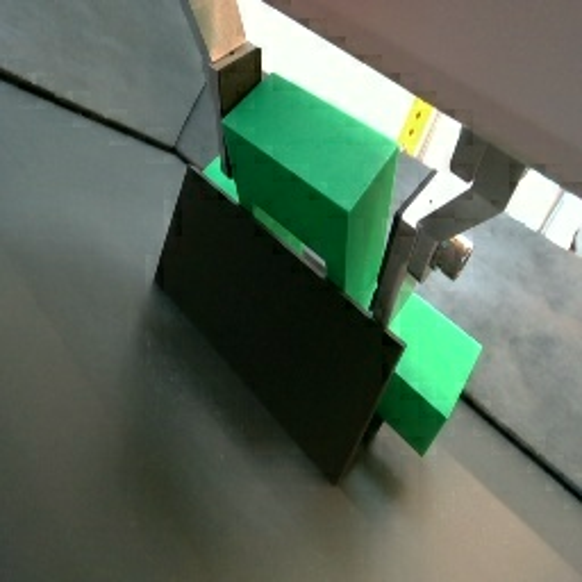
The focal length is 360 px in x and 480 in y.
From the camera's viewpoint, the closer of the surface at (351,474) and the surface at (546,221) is the surface at (351,474).
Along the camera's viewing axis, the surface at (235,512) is 103 mm out.
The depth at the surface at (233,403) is 142 mm.
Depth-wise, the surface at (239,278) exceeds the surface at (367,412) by 28 mm.
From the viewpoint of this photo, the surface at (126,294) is 161 mm away.
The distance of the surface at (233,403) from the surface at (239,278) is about 42 mm.
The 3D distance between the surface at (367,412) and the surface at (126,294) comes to 111 mm.
